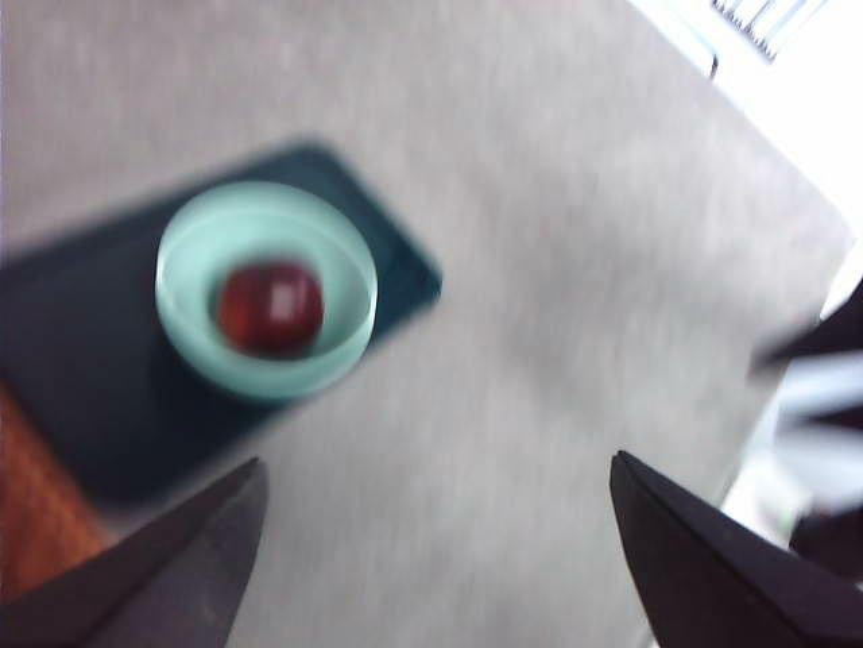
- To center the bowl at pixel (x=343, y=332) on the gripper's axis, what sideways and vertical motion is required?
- 6.2 centimetres left and 6.6 centimetres down
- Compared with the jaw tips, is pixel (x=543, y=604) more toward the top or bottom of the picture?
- Bottom
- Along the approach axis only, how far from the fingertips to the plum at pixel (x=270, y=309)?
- 23.0 centimetres
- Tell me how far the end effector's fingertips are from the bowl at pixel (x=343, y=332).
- 26.4 centimetres
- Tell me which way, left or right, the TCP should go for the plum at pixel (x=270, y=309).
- Left
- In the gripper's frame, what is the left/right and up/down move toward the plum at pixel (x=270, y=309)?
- 10.0 centimetres left and 4.5 centimetres down
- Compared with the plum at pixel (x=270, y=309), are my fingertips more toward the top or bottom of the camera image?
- Bottom
